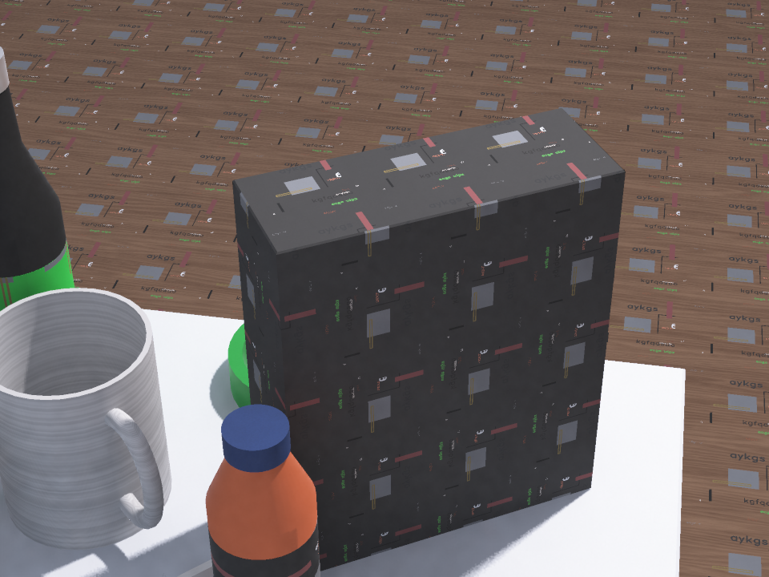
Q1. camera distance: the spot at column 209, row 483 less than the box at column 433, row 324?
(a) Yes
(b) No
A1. b

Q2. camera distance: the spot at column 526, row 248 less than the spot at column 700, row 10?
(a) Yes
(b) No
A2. a

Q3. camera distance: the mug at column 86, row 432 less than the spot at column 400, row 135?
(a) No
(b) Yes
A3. b

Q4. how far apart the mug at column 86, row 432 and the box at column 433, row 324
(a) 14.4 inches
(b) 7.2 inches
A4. b

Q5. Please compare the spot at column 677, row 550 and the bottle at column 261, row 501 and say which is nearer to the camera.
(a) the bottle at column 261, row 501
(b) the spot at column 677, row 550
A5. a

